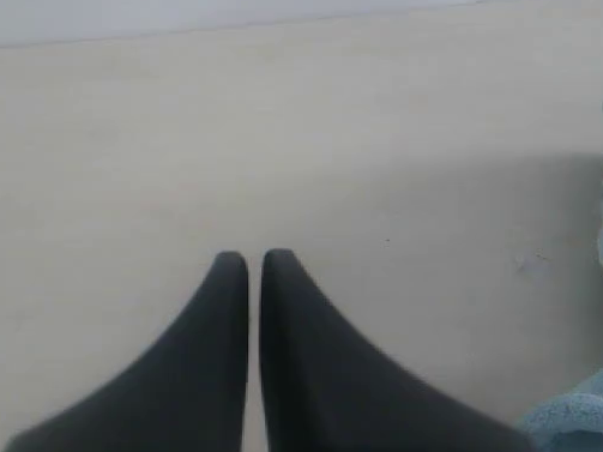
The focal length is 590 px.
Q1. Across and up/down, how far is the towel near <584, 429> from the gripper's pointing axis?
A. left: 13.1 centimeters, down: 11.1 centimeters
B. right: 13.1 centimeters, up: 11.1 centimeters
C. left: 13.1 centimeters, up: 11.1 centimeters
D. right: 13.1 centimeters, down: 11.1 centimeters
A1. D

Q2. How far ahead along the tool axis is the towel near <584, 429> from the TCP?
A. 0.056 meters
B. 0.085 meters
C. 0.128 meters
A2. B

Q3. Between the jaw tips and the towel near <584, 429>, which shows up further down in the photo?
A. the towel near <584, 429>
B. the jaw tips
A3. A

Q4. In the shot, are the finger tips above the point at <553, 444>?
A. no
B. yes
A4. B

